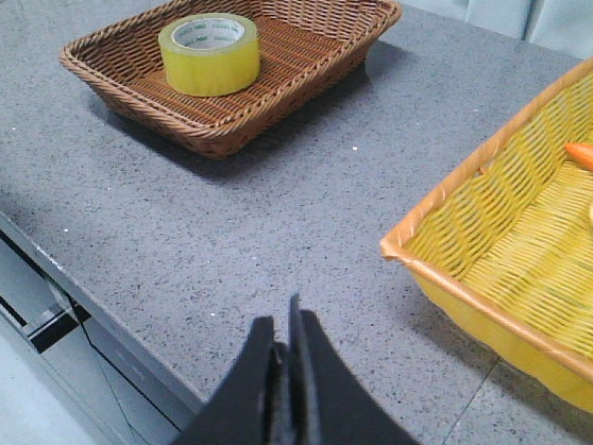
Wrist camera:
[request] Which is closer to where the photo was taken from, the spot at pixel column 586, row 344 or the spot at pixel column 301, row 435?
[reply] the spot at pixel column 301, row 435
[request] farther from camera: the spot at pixel column 543, row 340 than the spot at pixel column 283, row 398? Write 1 for yes and 0 for no.
[reply] 1
[request] what depth is the spot at pixel column 146, row 287 at
Write numbers in words.
[reply] sixteen inches
[request] Compute the depth of the spot at pixel column 506, row 13 in camera coordinates. Write numbers in words.
[reply] twenty-eight inches
[request] What depth would a depth sensor at the camera report for the spot at pixel column 453, row 27? Write numbers in words.
[reply] twenty-nine inches
